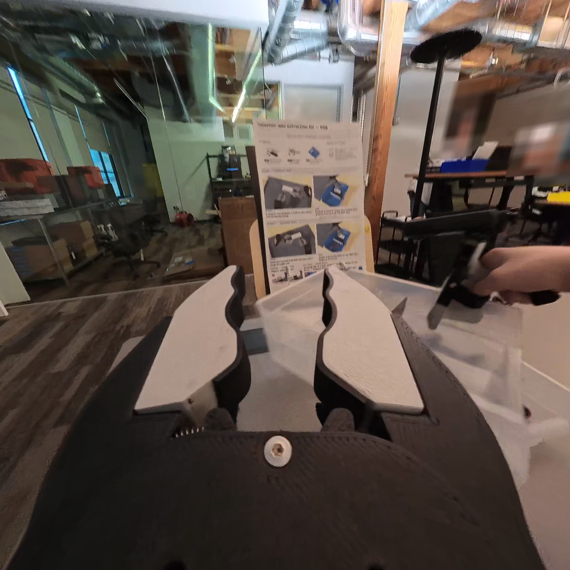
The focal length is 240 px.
Estimate the camera's range to the grey table near <277, 397>. Use m. A rough figure will do. Just the number.
0.5

Depth reading at the wooden post near <382, 129>? Use m. A rough figure will do. Just the number.
2.8

How far does the stand near <308, 200> lie from the point of view of this shot? Use m. A rough figure will do. Just the number.
0.6

